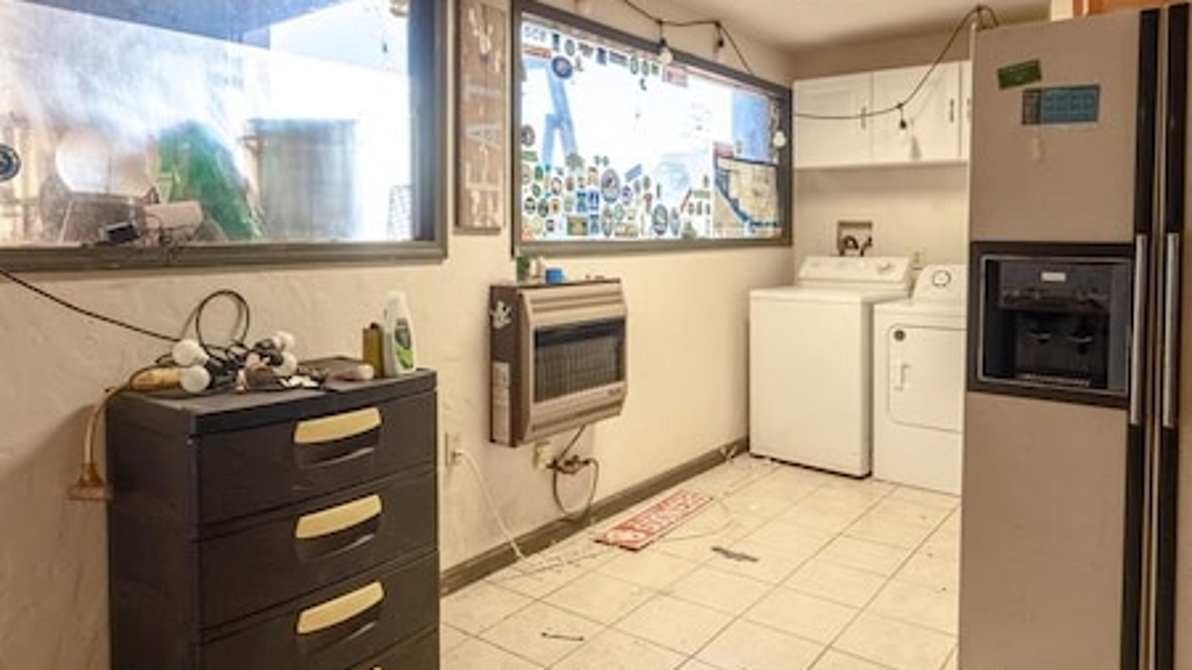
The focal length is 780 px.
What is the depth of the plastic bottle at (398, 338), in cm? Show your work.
Endpoints: (396, 291), (401, 374)
True size ~ 23.4 cm
Size in the image = sqrt((401 - 396)**2 + (374 - 291)**2) = 83 px
Distance = focal length * true size / size in the image = 780 * 23.4 / 83 = 219.9 cm
